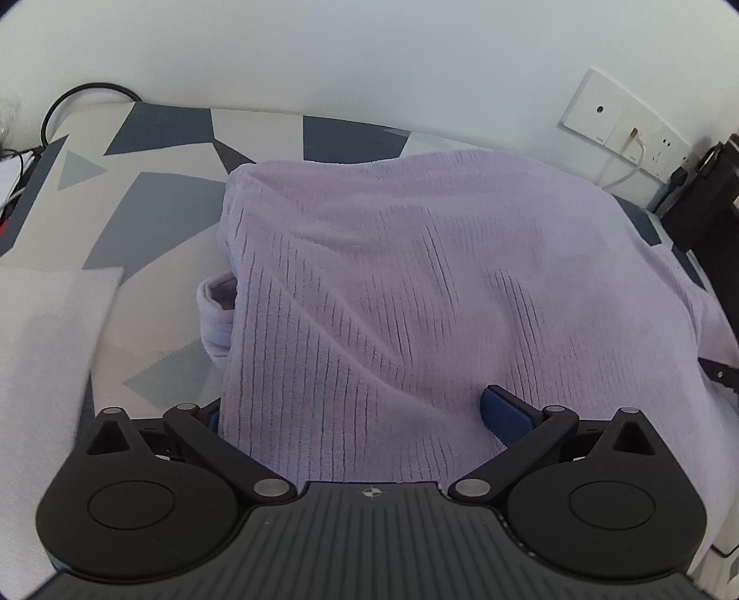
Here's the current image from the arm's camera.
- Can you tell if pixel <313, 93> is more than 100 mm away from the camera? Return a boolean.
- True
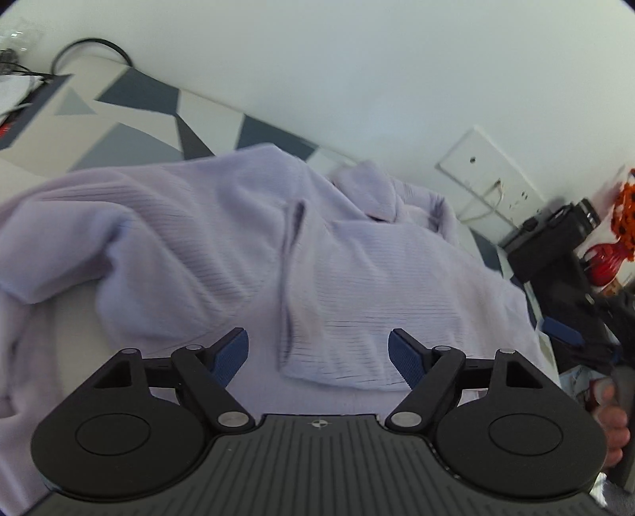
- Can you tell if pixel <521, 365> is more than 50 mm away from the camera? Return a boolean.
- True
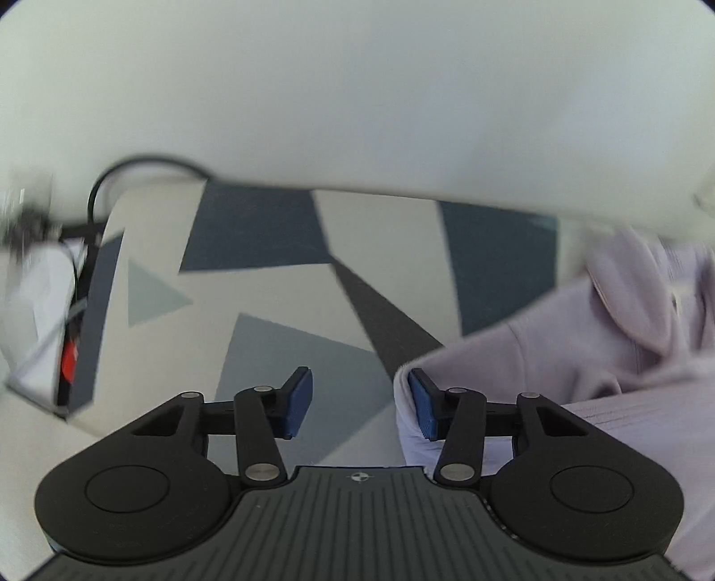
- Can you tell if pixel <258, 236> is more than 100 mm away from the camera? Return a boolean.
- True
